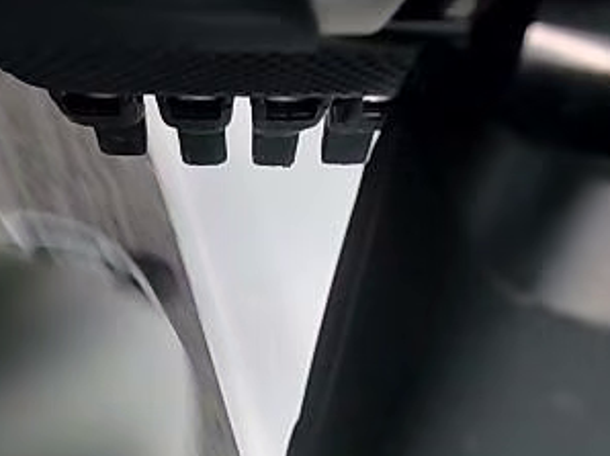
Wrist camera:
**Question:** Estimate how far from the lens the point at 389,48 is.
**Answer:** 6.3 cm

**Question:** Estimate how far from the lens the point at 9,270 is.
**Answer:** 9.3 cm

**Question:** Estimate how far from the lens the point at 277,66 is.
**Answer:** 7.0 cm

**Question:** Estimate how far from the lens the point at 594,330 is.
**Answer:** 4.7 cm

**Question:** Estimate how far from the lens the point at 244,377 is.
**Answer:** 62.9 cm

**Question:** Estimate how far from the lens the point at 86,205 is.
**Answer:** 61.6 cm

